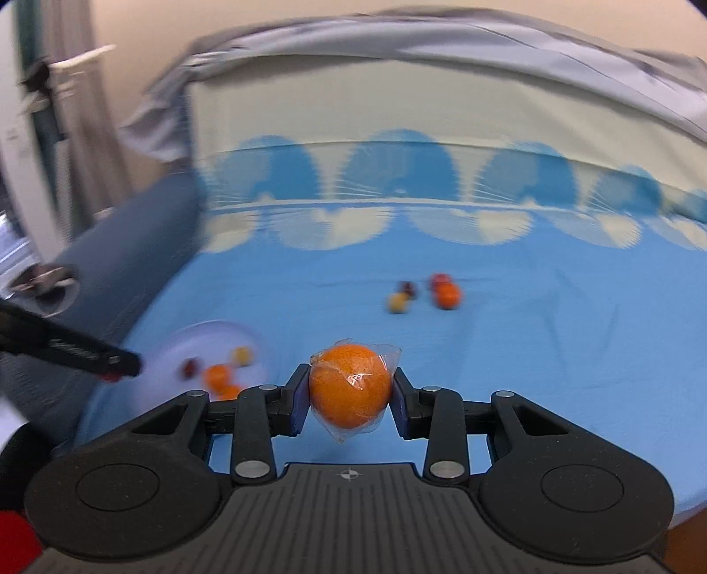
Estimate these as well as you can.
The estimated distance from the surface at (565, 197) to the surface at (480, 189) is 22.2 centimeters.
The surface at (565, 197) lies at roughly 63.7 centimeters from the camera.
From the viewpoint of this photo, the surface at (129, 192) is 97.4 centimeters away.
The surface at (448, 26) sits 49.7 centimeters from the camera.
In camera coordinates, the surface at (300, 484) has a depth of 5.3 centimeters.
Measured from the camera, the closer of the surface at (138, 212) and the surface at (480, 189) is the surface at (138, 212).
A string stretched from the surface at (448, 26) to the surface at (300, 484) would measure 77.7 centimeters.
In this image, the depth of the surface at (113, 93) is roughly 77.2 centimeters.
